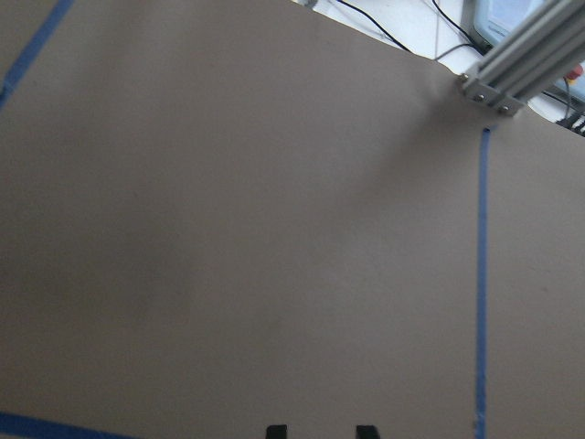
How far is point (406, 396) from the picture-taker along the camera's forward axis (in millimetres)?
303

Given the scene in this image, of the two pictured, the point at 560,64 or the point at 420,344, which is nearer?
the point at 420,344

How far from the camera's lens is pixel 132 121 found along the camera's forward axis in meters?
0.310

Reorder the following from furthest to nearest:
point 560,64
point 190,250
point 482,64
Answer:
point 482,64 > point 560,64 > point 190,250

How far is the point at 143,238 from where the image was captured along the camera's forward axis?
0.924 ft

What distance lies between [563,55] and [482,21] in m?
0.322

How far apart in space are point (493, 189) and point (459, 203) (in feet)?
0.163

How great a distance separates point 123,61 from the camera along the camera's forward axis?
0.326 metres

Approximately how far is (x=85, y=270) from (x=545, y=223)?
41.5cm

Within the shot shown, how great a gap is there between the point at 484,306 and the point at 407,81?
0.753 ft

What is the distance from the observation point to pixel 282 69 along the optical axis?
1.244 ft

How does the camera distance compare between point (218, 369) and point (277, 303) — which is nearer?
point (218, 369)

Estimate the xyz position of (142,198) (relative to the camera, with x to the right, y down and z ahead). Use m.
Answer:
(-0.103, -0.016, 0.292)

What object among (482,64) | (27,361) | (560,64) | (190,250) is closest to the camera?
(27,361)

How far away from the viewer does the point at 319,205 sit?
339mm

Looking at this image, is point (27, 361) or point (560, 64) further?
point (560, 64)

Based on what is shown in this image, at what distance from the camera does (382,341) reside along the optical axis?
314 millimetres

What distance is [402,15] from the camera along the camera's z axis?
25.39 inches

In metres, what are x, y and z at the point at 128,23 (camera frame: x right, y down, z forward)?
(-0.132, -0.159, 0.340)

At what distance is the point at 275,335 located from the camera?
0.289 meters

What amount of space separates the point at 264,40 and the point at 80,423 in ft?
1.070

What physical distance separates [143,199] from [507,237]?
32.4cm

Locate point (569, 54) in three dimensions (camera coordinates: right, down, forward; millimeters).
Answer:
(253, -153, 387)
